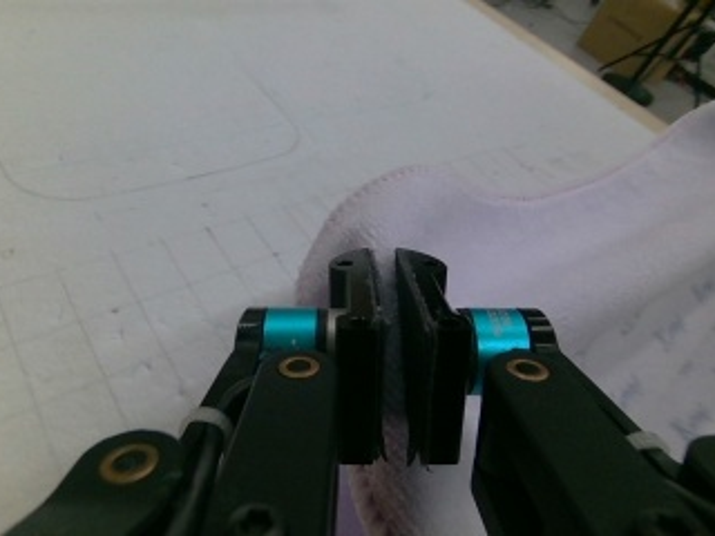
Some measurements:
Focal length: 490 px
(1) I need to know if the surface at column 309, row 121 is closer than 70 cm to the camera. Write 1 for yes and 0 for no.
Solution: 1
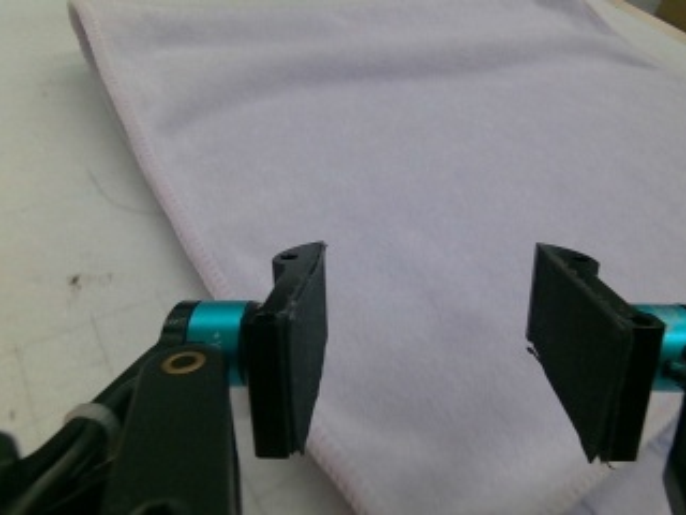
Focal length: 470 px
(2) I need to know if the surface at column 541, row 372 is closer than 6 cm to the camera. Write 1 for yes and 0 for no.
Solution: 0
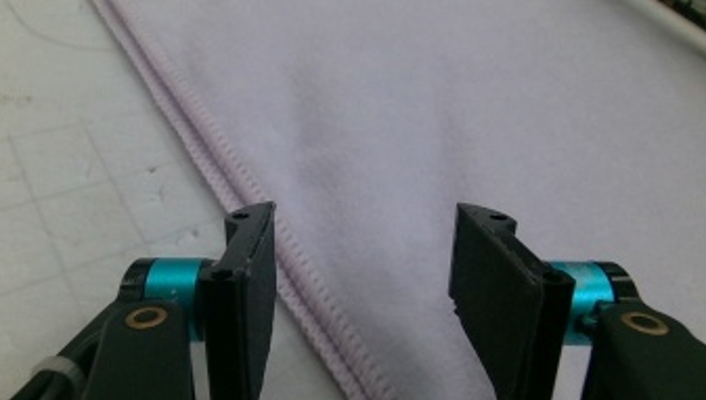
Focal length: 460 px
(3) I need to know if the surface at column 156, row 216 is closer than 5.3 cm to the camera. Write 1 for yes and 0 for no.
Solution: 0
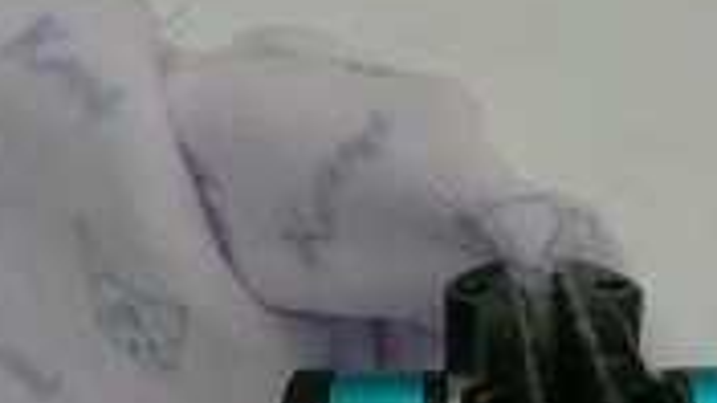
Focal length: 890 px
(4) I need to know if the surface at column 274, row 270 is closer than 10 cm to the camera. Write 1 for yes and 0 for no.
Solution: 0
